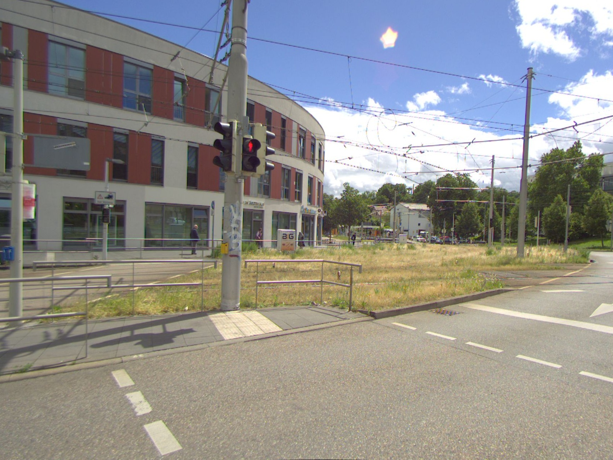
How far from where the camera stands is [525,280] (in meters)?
11.7

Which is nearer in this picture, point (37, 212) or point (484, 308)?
point (484, 308)

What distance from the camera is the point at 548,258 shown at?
19.6 metres

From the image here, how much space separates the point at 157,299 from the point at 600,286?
38.7 ft

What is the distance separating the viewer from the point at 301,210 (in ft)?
120

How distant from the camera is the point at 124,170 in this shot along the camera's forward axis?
22313 mm

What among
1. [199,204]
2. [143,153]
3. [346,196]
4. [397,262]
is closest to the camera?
[397,262]

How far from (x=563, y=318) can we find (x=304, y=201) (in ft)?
102

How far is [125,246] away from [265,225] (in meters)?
11.0

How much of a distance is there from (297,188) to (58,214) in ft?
65.3

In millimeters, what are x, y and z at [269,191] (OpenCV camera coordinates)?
(-3033, -3011, 30982)

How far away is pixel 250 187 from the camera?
2901 cm

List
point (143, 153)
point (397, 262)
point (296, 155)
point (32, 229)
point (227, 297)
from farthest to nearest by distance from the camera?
point (296, 155) > point (143, 153) > point (32, 229) > point (397, 262) > point (227, 297)

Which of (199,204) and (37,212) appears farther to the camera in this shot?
(199,204)

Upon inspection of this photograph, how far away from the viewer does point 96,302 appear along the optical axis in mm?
7323

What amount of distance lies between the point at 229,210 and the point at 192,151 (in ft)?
64.5

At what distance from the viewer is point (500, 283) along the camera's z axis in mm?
9969

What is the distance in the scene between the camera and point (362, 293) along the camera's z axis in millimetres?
8291

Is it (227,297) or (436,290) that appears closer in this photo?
(227,297)

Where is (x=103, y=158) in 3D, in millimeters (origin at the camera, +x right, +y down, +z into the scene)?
(-11184, -3819, 21486)

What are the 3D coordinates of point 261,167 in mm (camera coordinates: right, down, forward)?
(-783, -1049, 6653)

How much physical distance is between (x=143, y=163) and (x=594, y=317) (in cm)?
2268

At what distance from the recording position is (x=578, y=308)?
24.6 ft
